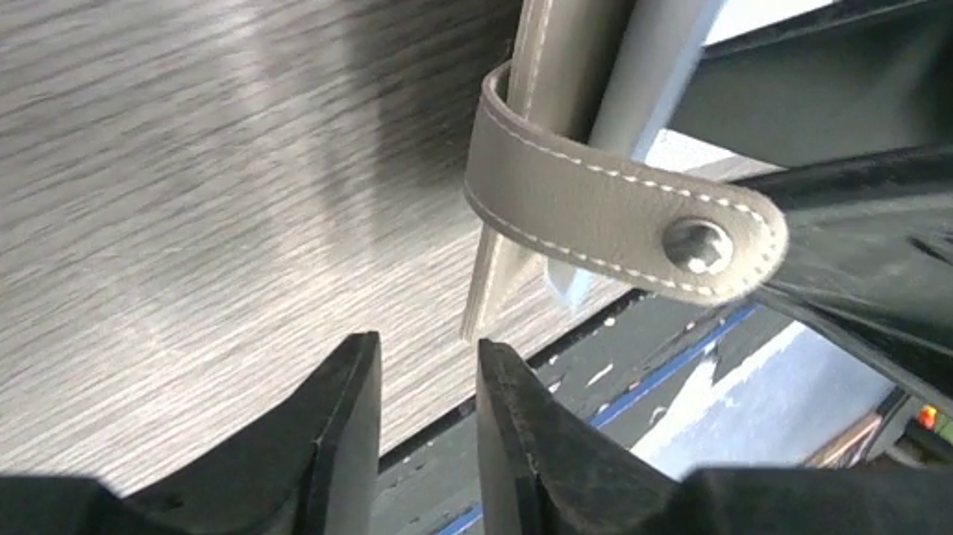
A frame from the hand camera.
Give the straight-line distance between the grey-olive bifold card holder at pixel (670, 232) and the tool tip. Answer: Approx. 2.1 inches
